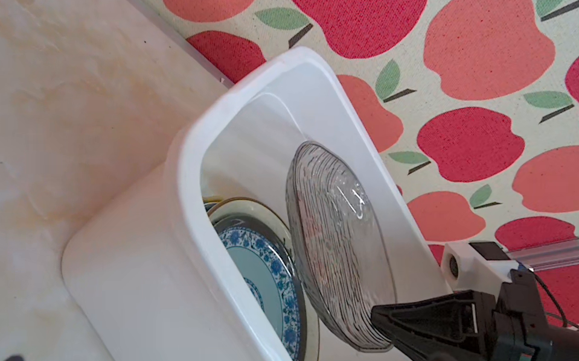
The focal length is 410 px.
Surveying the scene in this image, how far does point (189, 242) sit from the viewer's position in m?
0.179

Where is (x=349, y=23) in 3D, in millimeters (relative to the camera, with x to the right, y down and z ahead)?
(71, -187, 513)

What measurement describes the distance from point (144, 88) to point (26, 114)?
133 millimetres

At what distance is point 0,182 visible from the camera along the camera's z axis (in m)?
0.270

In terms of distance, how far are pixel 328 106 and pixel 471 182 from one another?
49.9 centimetres

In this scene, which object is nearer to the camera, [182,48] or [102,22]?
[102,22]

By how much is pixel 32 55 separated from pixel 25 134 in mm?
72

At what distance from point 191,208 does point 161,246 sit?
46 millimetres

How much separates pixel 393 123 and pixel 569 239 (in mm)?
488

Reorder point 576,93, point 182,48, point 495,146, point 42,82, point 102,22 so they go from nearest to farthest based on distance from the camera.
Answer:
point 42,82, point 102,22, point 182,48, point 576,93, point 495,146

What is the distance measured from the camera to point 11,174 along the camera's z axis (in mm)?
278

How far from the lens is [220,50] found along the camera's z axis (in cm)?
53.8

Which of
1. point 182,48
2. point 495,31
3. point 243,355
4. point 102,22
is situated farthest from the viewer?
point 495,31

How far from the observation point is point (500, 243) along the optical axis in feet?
3.054

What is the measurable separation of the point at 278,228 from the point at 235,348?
0.201 m

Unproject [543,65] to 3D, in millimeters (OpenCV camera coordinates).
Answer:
(325, -144, 575)

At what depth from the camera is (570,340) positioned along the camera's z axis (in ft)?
0.884

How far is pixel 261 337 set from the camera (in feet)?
0.639

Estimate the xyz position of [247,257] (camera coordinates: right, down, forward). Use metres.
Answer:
(-0.043, 0.067, 0.388)

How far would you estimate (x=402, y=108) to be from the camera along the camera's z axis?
0.632m

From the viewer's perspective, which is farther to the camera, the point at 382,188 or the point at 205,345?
the point at 382,188

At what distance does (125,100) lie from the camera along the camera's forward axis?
1.265 feet

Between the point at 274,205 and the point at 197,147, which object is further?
the point at 274,205
